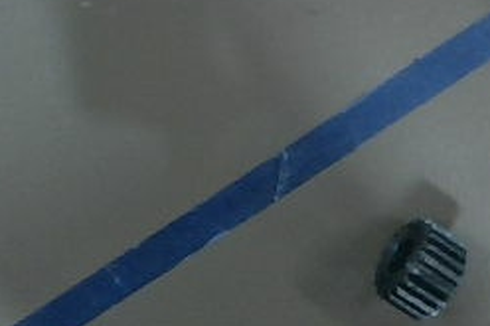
Is the small dark toothed bearing gear near (421, 261) small enough across to fit a 0.009 m opening?
Options: No | Yes
Answer: No
